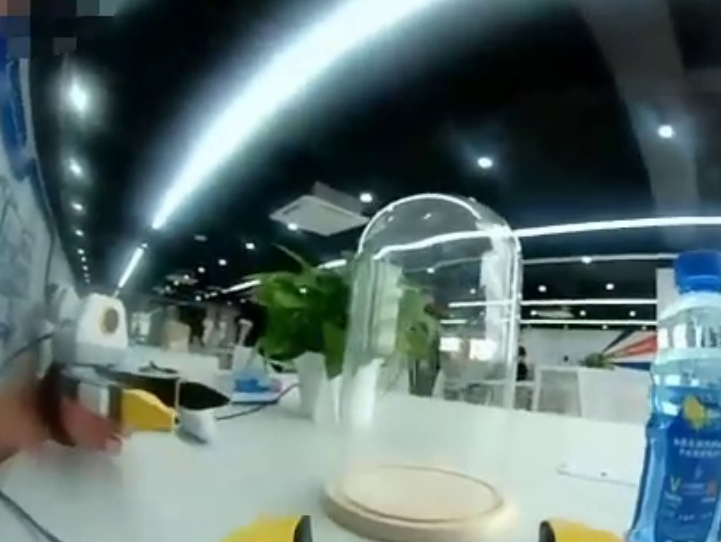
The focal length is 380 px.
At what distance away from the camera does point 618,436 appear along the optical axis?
58.7 cm

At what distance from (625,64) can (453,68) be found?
1.183 metres

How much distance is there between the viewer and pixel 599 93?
2.078 metres

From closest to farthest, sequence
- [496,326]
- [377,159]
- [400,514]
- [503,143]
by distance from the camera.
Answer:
1. [400,514]
2. [496,326]
3. [503,143]
4. [377,159]

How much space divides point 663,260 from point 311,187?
446.4 centimetres

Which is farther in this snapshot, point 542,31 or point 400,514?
point 542,31

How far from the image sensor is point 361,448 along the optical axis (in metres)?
0.299

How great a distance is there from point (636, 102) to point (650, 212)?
1.691 metres

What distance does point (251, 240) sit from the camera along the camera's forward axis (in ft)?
17.599

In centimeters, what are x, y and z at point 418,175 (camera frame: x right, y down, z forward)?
(53.9, -96.3, 361.7)

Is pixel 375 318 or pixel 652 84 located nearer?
pixel 375 318

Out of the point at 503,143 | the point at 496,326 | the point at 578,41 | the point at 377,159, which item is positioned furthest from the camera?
the point at 377,159

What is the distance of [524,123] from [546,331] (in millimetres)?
3370

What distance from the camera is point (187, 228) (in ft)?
16.624

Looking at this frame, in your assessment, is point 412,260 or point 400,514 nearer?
point 400,514

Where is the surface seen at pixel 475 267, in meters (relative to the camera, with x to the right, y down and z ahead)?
(0.087, -0.004, 0.279)

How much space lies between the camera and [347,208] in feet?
13.507

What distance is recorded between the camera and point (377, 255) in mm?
306

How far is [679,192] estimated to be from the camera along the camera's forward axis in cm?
264.4

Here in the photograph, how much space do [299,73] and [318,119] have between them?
0.590m

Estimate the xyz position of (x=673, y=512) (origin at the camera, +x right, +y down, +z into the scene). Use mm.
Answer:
(157, 118, 109)

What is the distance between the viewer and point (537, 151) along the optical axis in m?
2.899

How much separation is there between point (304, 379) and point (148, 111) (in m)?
3.281
